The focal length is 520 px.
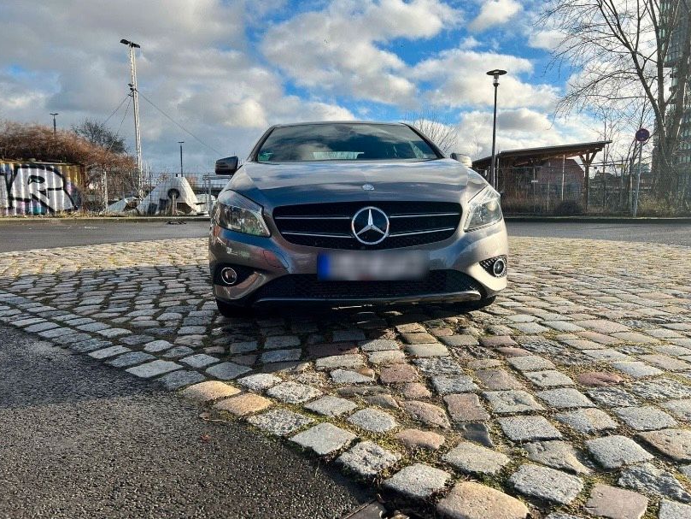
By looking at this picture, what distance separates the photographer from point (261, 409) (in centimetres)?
230

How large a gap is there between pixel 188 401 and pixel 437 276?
159cm

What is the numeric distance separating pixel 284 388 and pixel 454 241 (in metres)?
1.37

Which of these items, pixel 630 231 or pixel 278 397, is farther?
pixel 630 231

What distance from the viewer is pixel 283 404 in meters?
2.35

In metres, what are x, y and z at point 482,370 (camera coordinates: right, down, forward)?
(0.73, 0.59, 2.76)

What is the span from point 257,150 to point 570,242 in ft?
25.4

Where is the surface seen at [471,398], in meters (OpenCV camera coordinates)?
(0.59, 0.64, 2.40)

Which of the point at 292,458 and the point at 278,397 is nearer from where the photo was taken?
the point at 292,458

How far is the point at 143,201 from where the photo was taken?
22.0 metres

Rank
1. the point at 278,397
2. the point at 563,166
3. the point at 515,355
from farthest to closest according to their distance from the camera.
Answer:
1. the point at 563,166
2. the point at 515,355
3. the point at 278,397

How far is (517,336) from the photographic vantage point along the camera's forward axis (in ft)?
11.1

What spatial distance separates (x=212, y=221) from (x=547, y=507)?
2785mm

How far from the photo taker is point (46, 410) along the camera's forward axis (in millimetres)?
2354

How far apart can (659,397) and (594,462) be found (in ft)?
2.64

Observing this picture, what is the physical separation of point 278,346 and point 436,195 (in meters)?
1.36

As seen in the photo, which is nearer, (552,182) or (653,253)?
(653,253)

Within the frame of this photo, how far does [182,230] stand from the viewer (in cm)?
1471

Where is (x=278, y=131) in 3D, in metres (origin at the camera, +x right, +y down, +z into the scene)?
(-0.66, -1.27, 5.13)

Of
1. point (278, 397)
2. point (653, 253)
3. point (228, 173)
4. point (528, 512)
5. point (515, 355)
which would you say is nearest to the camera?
point (528, 512)

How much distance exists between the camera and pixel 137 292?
505 centimetres

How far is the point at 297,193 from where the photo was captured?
3.16 meters

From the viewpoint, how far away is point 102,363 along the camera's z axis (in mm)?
2969
